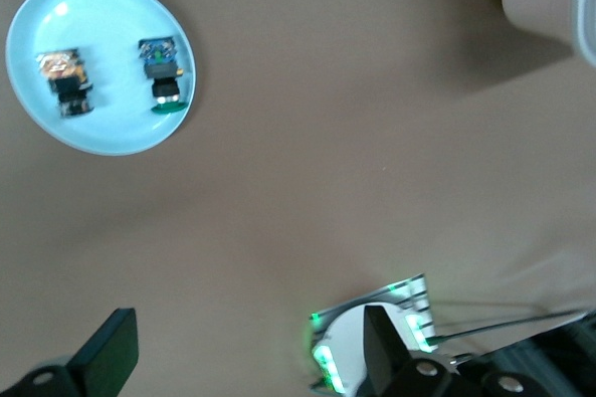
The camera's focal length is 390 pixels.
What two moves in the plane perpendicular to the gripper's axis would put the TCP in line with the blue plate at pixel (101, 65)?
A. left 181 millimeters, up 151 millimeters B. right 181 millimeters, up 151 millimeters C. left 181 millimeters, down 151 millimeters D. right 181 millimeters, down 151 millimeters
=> A
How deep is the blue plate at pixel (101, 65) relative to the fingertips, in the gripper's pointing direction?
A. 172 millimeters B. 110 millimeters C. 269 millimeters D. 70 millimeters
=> C
